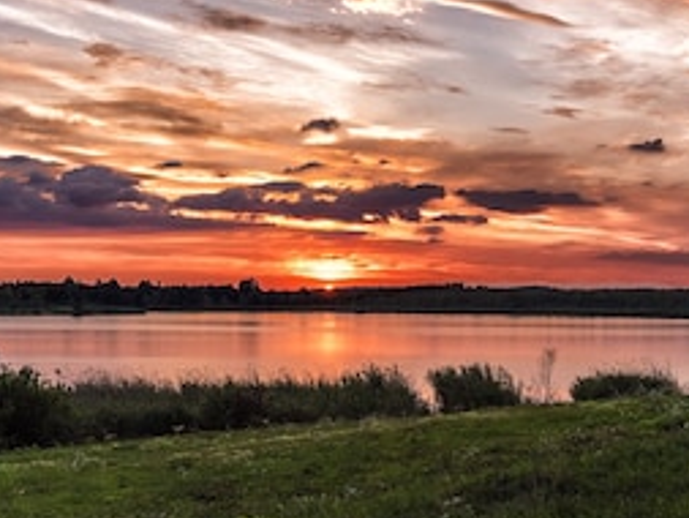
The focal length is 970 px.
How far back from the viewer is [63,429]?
48.9 metres

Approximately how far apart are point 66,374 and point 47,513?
55.9m

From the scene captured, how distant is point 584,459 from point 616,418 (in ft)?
25.7

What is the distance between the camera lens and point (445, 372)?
58.4 meters

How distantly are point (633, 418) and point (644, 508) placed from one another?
35.4 ft

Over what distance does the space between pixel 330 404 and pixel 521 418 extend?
2761cm

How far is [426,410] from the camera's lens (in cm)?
5348

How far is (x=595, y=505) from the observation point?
43.5 feet

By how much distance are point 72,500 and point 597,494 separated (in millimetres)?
11826

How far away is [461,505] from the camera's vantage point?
1427 centimetres

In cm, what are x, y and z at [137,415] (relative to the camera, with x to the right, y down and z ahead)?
(-1075, 824, 5192)

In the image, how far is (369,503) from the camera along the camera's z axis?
15.3m

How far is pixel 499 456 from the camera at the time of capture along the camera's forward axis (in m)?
18.7

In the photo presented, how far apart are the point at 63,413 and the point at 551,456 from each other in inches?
1445

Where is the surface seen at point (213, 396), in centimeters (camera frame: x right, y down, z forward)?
(-699, 749, 5342)

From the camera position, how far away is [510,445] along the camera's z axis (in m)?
20.5

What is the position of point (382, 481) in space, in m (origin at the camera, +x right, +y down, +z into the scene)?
(0.74, 4.13, 18.10)

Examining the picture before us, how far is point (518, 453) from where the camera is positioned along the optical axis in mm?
18628

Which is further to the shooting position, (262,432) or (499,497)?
(262,432)
